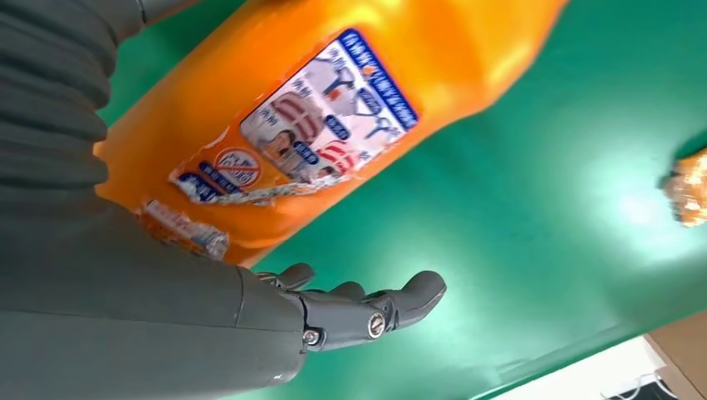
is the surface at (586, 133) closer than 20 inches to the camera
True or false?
True
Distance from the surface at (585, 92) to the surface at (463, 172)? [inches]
Approx. 3.3 inches
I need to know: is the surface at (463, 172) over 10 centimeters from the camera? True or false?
True
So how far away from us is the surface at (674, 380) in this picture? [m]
Approx. 0.552 meters
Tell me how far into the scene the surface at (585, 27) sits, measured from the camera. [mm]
Approx. 182 millimeters
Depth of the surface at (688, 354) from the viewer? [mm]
Approx. 547 millimeters
